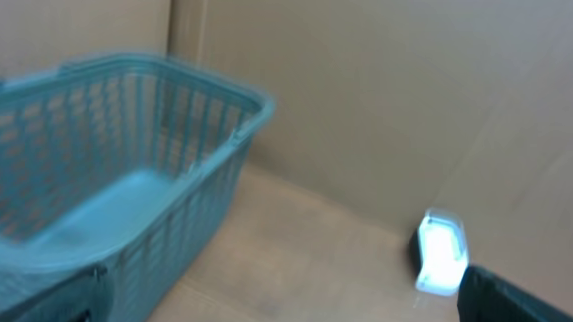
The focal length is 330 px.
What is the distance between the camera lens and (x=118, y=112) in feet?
1.964

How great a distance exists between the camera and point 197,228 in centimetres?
47.2

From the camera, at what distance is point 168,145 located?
68.4 centimetres

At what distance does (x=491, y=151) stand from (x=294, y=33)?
18.61 inches

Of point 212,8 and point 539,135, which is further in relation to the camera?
point 212,8

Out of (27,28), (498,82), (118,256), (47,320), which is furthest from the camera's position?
(498,82)

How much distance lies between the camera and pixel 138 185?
690 mm

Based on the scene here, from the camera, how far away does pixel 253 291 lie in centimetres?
55.1

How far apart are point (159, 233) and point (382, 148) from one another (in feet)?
1.777

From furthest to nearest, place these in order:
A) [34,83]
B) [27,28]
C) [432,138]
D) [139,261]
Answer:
[432,138] > [27,28] > [34,83] > [139,261]

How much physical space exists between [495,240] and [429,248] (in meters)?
0.195

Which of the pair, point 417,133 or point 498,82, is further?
point 417,133

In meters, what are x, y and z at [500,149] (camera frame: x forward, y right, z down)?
(0.649, 0.428, -0.023)

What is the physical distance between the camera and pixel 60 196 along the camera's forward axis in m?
0.537

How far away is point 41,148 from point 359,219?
2.130ft

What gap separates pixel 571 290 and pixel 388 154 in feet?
1.656

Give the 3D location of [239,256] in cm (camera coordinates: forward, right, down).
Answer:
(60.5, -8.8, 18.0)

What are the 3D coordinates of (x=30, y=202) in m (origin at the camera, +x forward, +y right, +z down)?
(0.484, -0.390, 0.063)

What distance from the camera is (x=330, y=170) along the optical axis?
31.76 inches

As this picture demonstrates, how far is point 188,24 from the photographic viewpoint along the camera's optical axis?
779 millimetres

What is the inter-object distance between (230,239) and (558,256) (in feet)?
2.304

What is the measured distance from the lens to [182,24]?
0.785 metres

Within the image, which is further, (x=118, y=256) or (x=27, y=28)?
(x=27, y=28)
